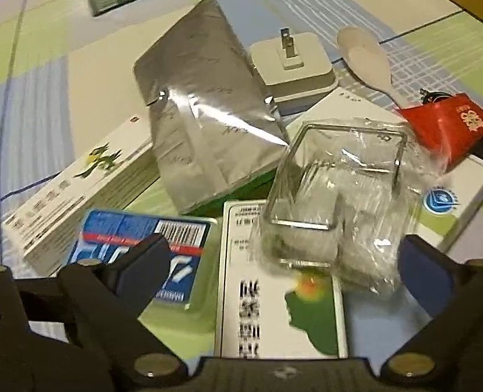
In camera coordinates, the white plug adapter at x=293, y=69 has a depth of 300mm.
Measured from the camera, the farther of point x=186, y=32 and the silver foil pouch at x=198, y=101 is point x=186, y=32.
Seen from the camera, the red packet at x=454, y=125 lies at a depth of 220mm.
The nearer to the camera, of the white spoon at x=367, y=55 and point x=324, y=206, is point x=324, y=206.
The estimated depth of point x=336, y=241 from the camera is 200mm.
The depth gap between point x=31, y=266 and the farther point x=25, y=57 is 168mm.
